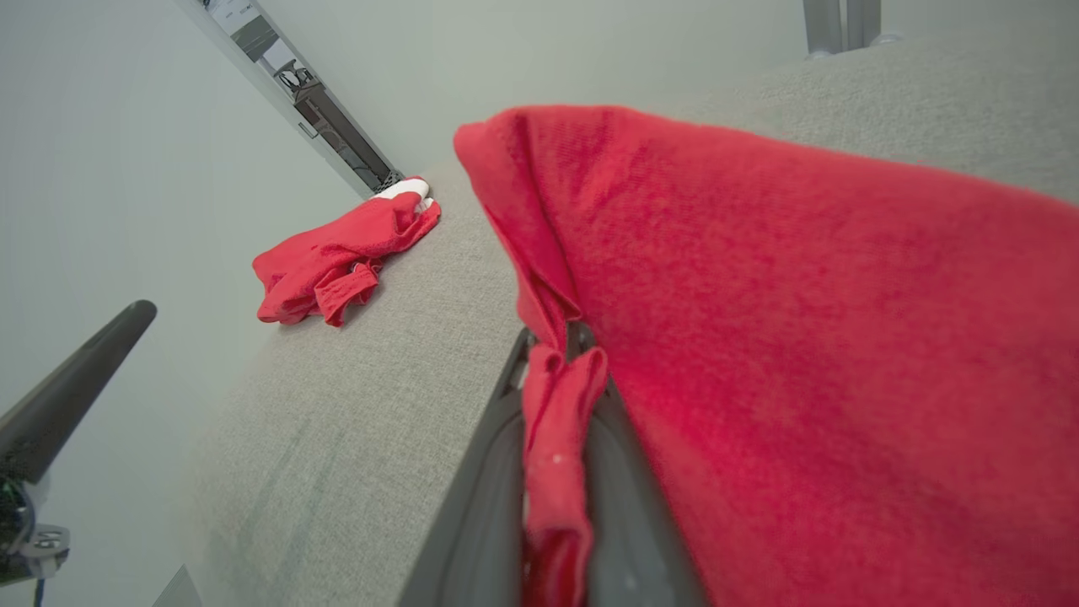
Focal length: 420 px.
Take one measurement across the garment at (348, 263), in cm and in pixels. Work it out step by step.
Physical size ≈ 19.1 cm
Opposite edges: (259, 309), (436, 220)
Size in the image = sqrt((436 - 259)^2 + (309 - 220)^2) = 198 px
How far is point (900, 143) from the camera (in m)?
0.185
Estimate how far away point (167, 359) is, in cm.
69.4
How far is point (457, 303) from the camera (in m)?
0.278
